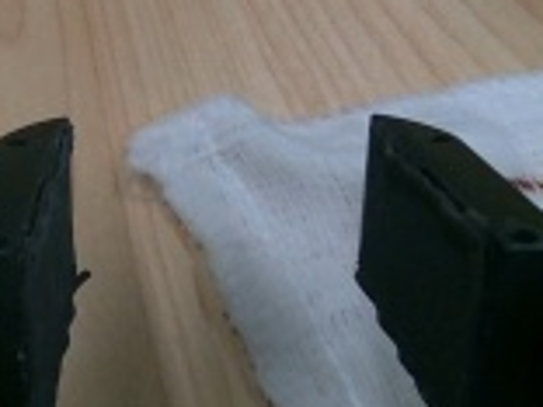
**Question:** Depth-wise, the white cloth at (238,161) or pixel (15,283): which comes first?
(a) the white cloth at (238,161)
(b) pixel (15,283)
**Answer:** (b)

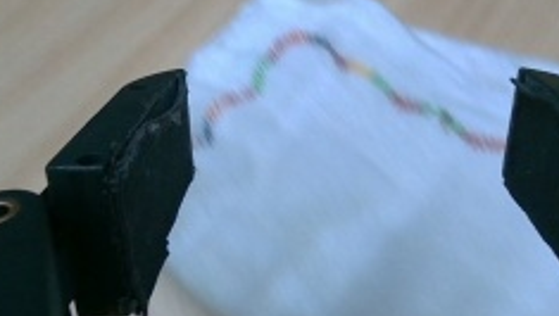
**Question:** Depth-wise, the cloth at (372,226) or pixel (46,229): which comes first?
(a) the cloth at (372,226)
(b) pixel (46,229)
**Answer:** (b)

